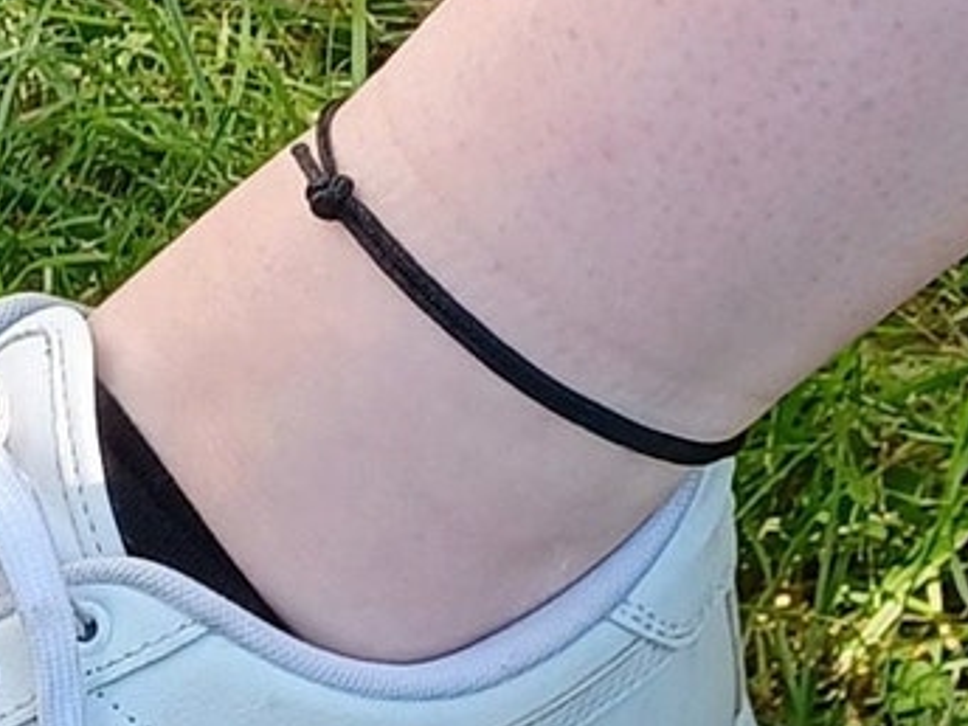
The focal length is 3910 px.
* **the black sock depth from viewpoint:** 60.0 cm
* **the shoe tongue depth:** 60.3 cm
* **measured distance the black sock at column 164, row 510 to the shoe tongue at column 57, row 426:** 2.1 cm
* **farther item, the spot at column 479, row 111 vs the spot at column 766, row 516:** the spot at column 766, row 516
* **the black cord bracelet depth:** 56.6 cm
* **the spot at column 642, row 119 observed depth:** 54.2 cm
